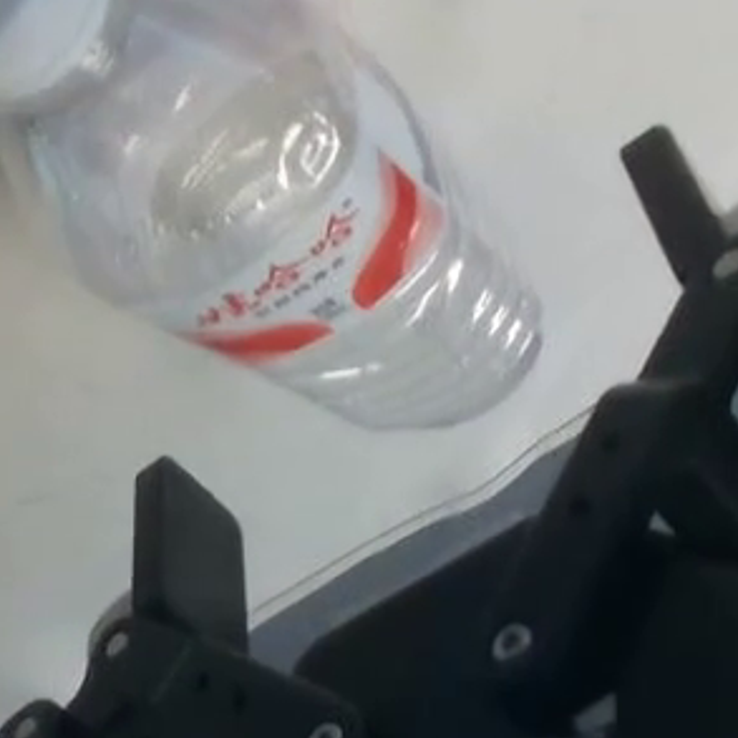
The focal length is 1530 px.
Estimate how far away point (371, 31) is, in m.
0.342
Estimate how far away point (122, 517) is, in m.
0.530
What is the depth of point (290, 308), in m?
0.298
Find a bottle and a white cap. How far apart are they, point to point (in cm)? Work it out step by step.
Bottle: pixel (240, 182), depth ≈ 25.8 cm
White cap: pixel (3, 8), depth ≈ 21.5 cm
Gap across the image ≈ 3.6 cm
Depth gap = 25.8 − 21.5 = 4.3 cm
Total distance = √(gap across the image² + depth gap²) = √(3.6² + 4.3²) = 5.6 cm
